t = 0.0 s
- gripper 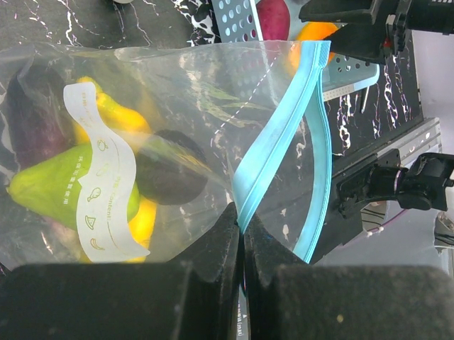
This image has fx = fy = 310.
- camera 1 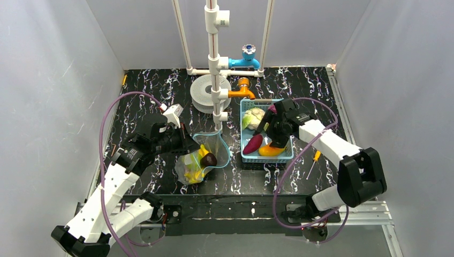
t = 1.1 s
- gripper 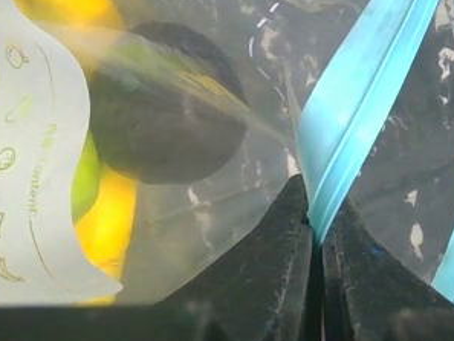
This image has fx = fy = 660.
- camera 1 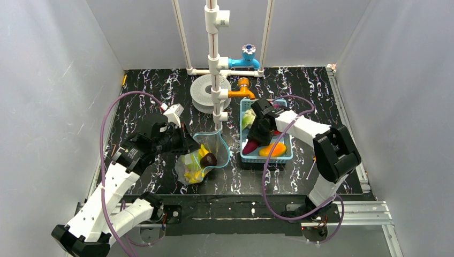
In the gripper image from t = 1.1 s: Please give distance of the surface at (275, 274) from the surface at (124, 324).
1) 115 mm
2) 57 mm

2)

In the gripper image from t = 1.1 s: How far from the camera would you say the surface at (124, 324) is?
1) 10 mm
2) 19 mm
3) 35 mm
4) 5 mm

3)

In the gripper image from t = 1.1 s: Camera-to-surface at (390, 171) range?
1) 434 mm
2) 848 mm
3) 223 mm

1)

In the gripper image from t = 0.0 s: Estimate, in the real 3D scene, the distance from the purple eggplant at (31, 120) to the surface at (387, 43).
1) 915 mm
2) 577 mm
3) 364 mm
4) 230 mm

3)

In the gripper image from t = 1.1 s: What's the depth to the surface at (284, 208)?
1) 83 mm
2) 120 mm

2)

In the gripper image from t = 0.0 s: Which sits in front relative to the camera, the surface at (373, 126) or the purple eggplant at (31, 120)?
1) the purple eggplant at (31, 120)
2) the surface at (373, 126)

1)

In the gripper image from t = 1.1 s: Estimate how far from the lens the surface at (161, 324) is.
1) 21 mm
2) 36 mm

2)

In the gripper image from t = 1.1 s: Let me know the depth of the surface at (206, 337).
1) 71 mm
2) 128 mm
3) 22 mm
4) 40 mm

4)

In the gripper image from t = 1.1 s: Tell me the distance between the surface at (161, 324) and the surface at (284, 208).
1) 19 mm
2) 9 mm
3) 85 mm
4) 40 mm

3)

